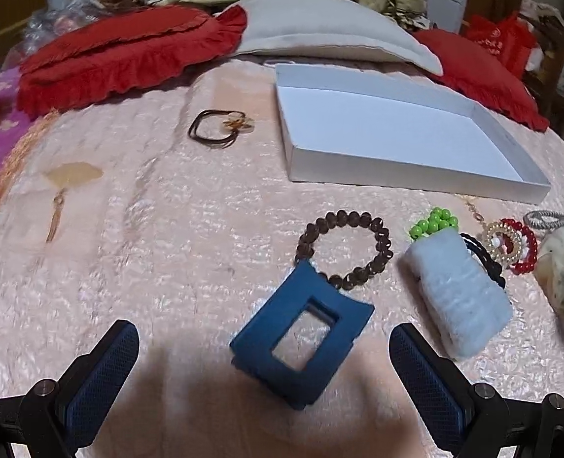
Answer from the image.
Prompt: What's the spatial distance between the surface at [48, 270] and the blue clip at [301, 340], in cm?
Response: Approximately 18.0 cm.

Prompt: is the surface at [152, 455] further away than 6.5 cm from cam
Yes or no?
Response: Yes.

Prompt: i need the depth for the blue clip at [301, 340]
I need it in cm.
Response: Approximately 16.1 cm.

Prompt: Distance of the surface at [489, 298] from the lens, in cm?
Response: Approximately 14.9 cm.

